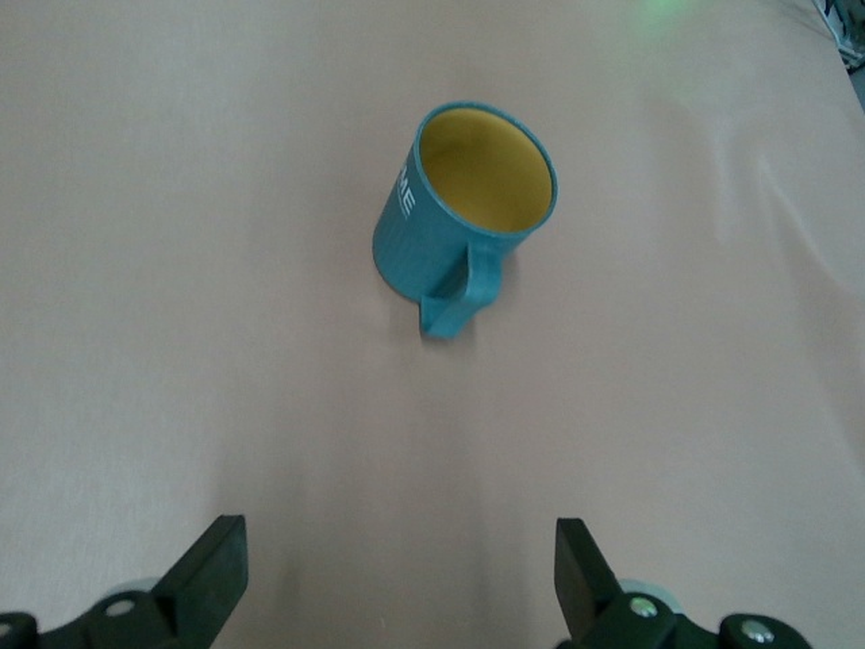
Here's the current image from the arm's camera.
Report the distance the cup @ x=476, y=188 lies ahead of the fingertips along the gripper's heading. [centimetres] 16.3 cm
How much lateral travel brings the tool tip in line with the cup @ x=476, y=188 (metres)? 0.034 m right
